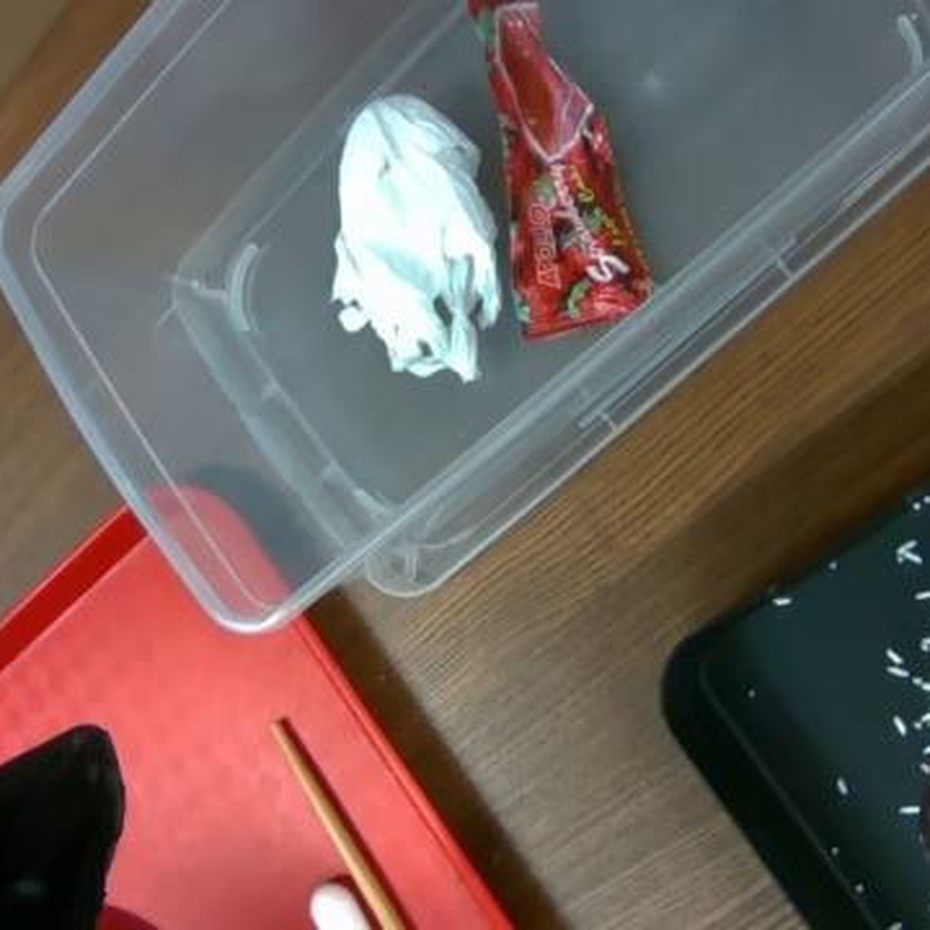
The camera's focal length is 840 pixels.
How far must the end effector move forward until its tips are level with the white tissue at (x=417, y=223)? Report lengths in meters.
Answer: Close to 0.253 meters.
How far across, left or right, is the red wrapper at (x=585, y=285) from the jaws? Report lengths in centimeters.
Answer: Looks like 2.1 centimeters to the right.
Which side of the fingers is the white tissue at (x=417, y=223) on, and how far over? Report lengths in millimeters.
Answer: Something like 41 millimeters to the left.
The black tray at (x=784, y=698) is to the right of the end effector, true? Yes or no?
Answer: Yes.
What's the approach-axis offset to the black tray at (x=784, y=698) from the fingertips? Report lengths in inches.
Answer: Looks like 6.7 inches.
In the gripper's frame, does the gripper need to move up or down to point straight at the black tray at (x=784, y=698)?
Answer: Move the gripper down.
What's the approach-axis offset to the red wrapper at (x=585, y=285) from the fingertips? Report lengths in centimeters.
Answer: About 22.9 centimeters along the axis.
